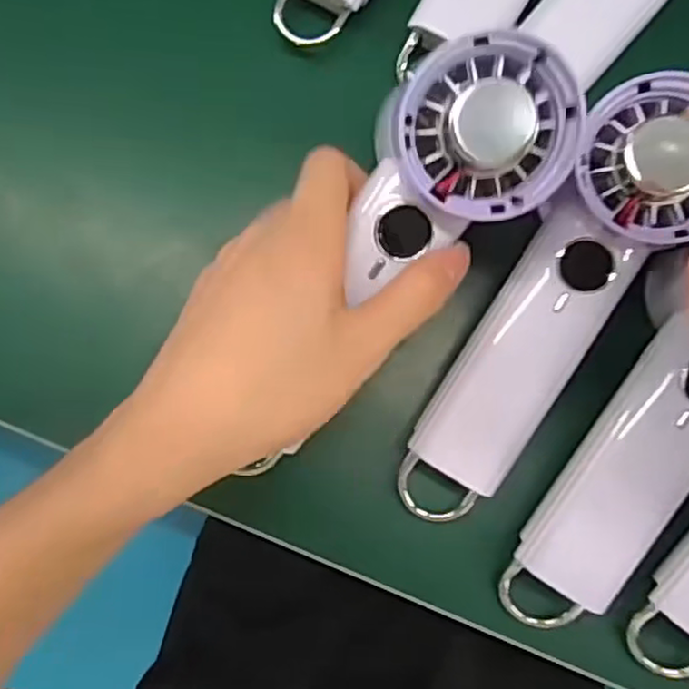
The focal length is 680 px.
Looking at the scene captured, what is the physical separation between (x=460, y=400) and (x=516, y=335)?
1.36 inches

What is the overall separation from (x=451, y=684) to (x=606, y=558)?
0.142 m

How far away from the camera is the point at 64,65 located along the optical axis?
0.718 m

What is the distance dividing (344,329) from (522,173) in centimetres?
8.5

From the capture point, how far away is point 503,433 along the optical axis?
285mm

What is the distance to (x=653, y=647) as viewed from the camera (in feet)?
1.005

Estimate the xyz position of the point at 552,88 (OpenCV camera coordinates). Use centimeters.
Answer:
(6.9, -8.8, 24.3)

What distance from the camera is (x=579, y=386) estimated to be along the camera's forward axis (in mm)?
318

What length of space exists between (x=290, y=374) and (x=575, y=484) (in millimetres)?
131

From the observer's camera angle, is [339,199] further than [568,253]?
No

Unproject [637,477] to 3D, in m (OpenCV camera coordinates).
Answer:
(0.112, 0.051, 0.282)

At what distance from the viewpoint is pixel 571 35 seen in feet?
1.061

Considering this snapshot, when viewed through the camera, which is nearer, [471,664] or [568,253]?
[568,253]

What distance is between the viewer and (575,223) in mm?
285

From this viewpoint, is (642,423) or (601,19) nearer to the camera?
(642,423)

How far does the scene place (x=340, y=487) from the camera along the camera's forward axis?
327 mm

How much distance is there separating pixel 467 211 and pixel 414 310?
0.039m

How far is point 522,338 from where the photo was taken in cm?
28.2

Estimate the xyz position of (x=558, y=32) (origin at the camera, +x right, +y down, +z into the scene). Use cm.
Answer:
(9.6, -14.4, 32.4)

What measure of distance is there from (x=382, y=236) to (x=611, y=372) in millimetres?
123

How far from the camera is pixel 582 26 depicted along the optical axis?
12.68 inches

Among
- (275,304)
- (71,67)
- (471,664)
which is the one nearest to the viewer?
(275,304)

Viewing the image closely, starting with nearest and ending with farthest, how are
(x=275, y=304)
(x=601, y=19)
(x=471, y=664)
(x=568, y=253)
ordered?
(x=275, y=304) < (x=568, y=253) < (x=601, y=19) < (x=471, y=664)
